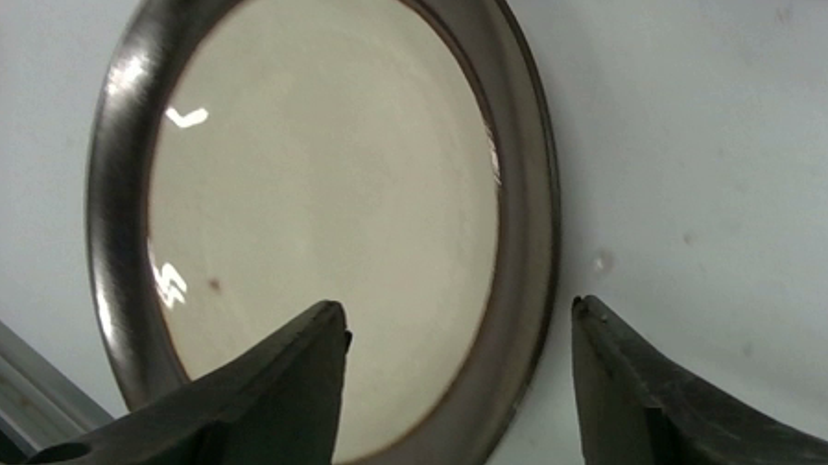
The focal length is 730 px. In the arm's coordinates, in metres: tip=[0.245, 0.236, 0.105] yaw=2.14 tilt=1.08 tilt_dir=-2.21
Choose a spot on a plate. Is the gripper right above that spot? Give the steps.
Plate: pixel (321, 126)
Where the gripper would land: (610, 304)
Offset right in the picture ≈ -0.112 m
Offset up in the picture ≈ 0.067 m
Picture right, in the arm's axes = (cos(yaw), sin(yaw)) = (cos(2.14), sin(2.14)) = (-0.539, 0.842)
Picture up, in the arm's axes = (-sin(yaw), cos(yaw)) = (-0.842, -0.539)
Move = offset right × picture right + offset up × picture up = -0.112 × (-0.539, 0.842) + 0.067 × (-0.842, -0.539) = (0.004, -0.130) m
Goal = tip + move = (0.245, 0.236) + (0.004, -0.130) = (0.249, 0.106) m
Distance to move = √(0.004² + (-0.130)²) = 0.130 m
Lined up (within 0.02 m)? 0.130 ≥ 0.02, so no
